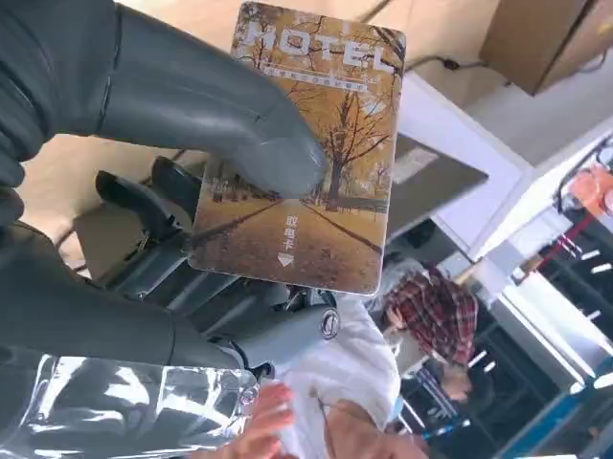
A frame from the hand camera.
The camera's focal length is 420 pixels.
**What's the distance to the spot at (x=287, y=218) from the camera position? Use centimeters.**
12.0 centimeters

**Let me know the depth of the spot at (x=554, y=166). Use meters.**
0.515 meters

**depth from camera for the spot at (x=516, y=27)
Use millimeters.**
630 millimeters

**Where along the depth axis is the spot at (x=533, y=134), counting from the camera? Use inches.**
31.6 inches

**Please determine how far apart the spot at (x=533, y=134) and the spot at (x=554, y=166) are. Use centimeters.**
33.5 centimeters

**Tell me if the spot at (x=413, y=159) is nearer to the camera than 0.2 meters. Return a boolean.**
false

